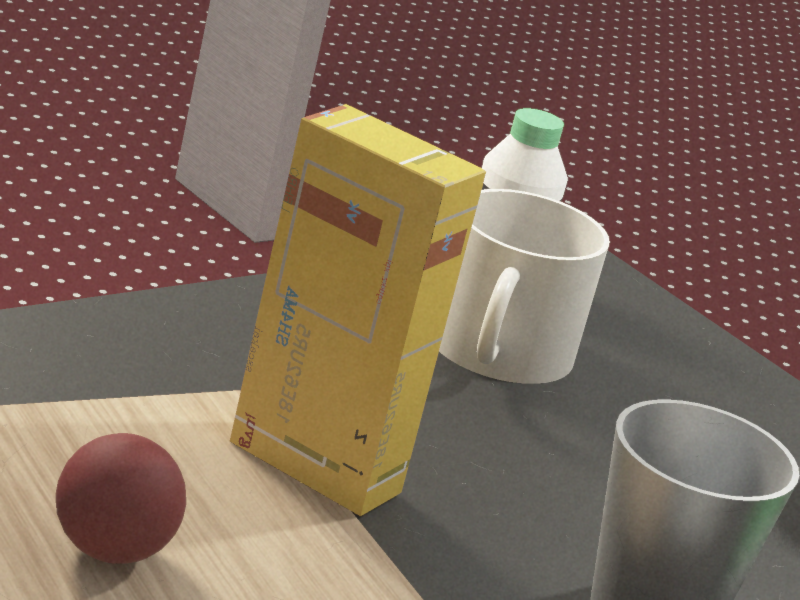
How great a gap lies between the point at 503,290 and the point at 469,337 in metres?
0.057

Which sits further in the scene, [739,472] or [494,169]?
[494,169]

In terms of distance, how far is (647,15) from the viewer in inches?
164.88

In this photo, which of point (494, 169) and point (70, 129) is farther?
point (70, 129)

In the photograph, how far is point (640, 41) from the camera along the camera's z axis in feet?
13.236

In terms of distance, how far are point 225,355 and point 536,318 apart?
177 millimetres

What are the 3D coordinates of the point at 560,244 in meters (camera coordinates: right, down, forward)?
(0.095, -0.033, 1.307)

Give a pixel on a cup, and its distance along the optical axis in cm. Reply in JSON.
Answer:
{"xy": [680, 520], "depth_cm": 100.1}

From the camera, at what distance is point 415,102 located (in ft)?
11.455

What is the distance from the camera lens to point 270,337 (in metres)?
1.092

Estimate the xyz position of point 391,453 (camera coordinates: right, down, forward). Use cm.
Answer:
(-0.4, 7.6, 108.8)

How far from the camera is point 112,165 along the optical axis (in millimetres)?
3011

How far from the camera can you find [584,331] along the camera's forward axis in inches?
52.80

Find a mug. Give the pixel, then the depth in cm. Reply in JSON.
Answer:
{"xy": [522, 291], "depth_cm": 123.4}

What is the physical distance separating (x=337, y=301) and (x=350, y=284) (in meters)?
0.013

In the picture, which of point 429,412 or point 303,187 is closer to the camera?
point 303,187

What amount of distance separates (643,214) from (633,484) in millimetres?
2301

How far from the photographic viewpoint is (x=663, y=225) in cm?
326.7

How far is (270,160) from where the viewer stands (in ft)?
9.316
